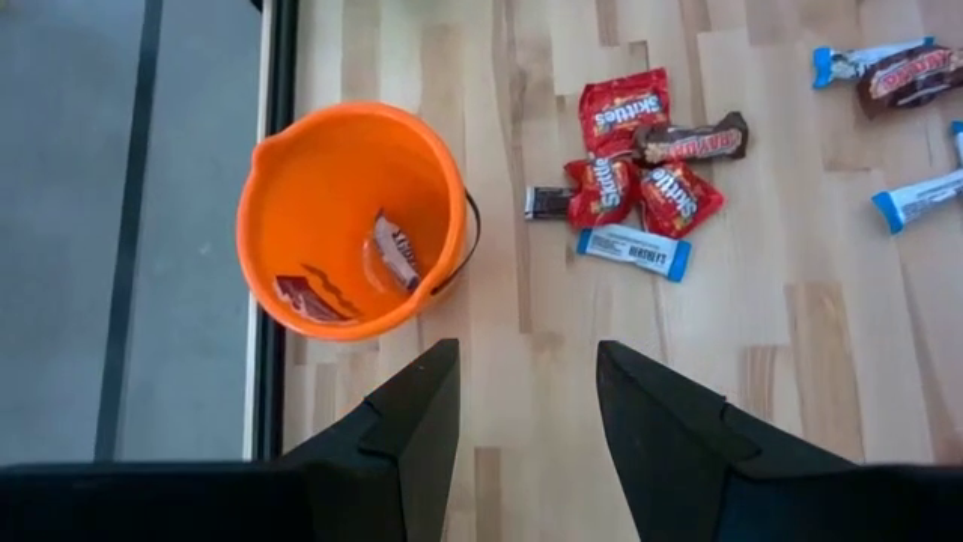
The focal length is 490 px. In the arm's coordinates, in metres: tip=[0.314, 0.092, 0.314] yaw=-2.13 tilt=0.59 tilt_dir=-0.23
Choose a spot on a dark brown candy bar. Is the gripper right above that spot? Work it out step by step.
Dark brown candy bar: pixel (546, 197)
Spot straight below the gripper: (579, 372)
Offset right in the image ≈ -0.023 m
Offset up in the image ≈ 0.154 m
Image right, in the arm's axes = (cos(yaw), sin(yaw)) = (cos(-2.13), sin(-2.13)) = (-0.531, -0.848)
Image up, in the arm's axes = (-sin(yaw), cos(yaw)) = (0.848, -0.531)
Move = offset right × image right + offset up × image up = -0.023 × (-0.531, -0.848) + 0.154 × (0.848, -0.531) = (0.143, -0.062) m
Goal = tip + move = (0.314, 0.092) + (0.143, -0.062) = (0.457, 0.030) m
Length of the move = √(0.143² + (-0.062)²) = 0.156 m
Lined up (within 0.02 m)? 0.156 ≥ 0.02, so no
